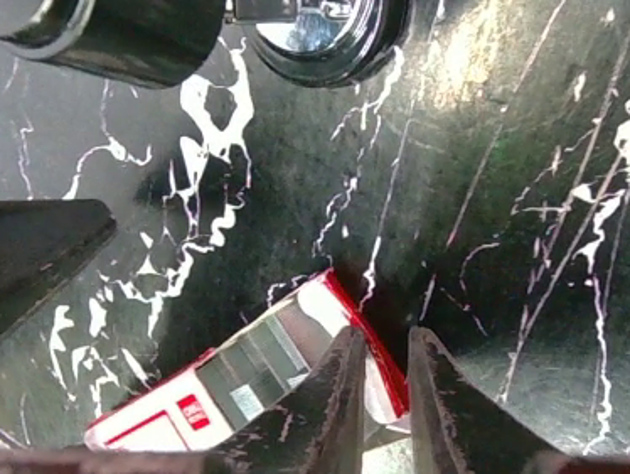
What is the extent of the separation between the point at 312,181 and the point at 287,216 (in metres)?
0.012

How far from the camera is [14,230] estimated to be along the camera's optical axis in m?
0.162

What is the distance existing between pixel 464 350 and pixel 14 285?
0.096 meters

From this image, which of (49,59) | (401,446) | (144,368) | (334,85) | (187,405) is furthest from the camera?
(144,368)

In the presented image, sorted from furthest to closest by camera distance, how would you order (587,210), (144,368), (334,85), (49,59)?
1. (144,368)
2. (334,85)
3. (587,210)
4. (49,59)

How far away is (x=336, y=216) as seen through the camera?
0.499 ft

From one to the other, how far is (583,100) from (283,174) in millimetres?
70

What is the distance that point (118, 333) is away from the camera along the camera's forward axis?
0.703ft

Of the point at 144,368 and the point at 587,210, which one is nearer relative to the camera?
the point at 587,210

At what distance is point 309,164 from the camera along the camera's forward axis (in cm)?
15.1

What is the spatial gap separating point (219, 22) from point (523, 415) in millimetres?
102

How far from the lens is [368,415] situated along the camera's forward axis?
15.4 cm

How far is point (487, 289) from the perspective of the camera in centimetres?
13.6

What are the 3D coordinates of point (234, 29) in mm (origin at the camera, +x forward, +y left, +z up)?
(150, 17, 46)

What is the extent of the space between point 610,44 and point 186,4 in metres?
0.069

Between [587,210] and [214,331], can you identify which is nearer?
[587,210]

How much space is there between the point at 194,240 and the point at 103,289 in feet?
0.153

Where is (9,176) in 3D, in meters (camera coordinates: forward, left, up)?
(0.218, 0.094, 0.019)

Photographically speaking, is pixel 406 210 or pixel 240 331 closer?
pixel 406 210

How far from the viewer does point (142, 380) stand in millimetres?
216

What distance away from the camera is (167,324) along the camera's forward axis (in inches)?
7.82

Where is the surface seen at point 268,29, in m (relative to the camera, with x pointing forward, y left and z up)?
(0.135, 0.009, 0.041)

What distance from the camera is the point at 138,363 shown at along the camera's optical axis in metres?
0.213
